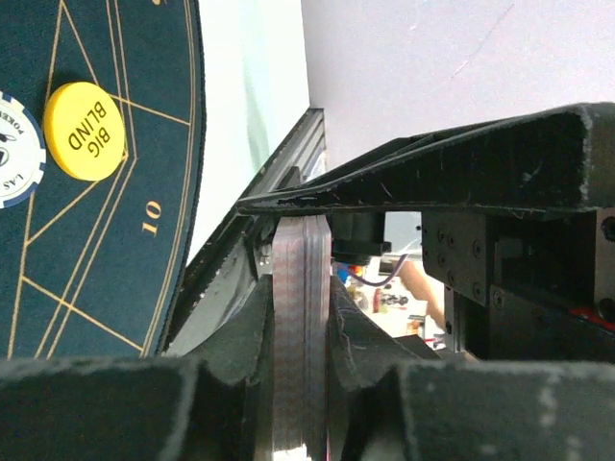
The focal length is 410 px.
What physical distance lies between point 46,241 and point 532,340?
0.211 metres

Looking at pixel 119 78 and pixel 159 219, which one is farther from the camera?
pixel 159 219

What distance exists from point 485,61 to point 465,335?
24.16 inches

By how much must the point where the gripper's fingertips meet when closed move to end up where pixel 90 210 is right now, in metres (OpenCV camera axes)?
(-0.118, -0.029, 0.078)

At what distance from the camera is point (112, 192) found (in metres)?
0.243

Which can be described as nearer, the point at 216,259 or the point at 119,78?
the point at 119,78

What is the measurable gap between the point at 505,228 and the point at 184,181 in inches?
9.63

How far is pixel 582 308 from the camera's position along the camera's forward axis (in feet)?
0.370

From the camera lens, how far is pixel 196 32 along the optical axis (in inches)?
12.56

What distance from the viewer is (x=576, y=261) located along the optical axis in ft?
0.390

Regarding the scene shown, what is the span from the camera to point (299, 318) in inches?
4.15

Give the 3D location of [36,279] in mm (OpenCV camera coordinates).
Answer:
(-129, 23, 196)

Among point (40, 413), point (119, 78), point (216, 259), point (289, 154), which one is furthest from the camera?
point (289, 154)

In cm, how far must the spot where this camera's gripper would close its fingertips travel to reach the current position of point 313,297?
4.4

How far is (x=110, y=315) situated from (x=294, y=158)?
1.332 feet

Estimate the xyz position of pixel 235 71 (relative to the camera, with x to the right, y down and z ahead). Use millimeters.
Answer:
(-71, -158, 410)

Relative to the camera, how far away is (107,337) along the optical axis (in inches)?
9.64

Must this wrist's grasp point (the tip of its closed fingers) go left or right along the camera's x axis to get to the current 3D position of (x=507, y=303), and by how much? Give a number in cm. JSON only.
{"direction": "right", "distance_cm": 6.5}

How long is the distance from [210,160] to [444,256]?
257 millimetres

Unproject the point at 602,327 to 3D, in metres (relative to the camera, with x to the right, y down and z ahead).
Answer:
(0.070, 0.023, 0.096)

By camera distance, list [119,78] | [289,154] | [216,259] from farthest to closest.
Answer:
[289,154]
[216,259]
[119,78]

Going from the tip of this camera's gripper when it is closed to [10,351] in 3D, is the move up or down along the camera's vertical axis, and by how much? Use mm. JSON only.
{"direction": "down", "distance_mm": 36}

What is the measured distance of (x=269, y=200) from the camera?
147mm

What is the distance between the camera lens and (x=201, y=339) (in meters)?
0.087

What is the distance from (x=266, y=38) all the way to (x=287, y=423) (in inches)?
18.58

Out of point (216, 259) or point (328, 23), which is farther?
point (328, 23)

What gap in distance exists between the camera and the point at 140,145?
0.868 feet
